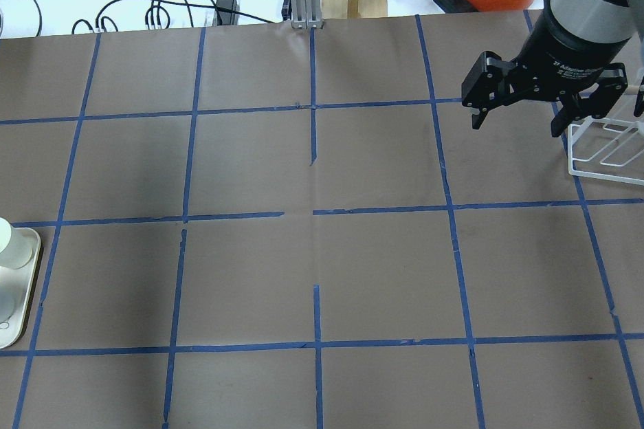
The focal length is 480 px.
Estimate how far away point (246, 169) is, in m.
0.931
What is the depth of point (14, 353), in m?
0.805
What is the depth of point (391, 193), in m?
0.890
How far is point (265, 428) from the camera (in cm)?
74.1
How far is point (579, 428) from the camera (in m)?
0.718
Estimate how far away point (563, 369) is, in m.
0.750
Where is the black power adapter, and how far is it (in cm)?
(451, 1), 115.4 cm
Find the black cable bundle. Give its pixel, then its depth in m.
(222, 2), 1.204 m
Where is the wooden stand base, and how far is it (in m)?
(355, 3), 1.144 m
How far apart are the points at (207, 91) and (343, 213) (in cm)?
40.4
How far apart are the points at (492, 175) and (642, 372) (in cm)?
39.5
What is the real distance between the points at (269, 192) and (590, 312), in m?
0.582
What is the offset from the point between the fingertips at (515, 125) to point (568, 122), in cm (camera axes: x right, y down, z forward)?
4.3, 0.3, -3.7
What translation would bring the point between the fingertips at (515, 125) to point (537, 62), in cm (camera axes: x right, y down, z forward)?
-3.5, -3.2, -12.8
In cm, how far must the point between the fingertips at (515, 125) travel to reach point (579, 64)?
15.3
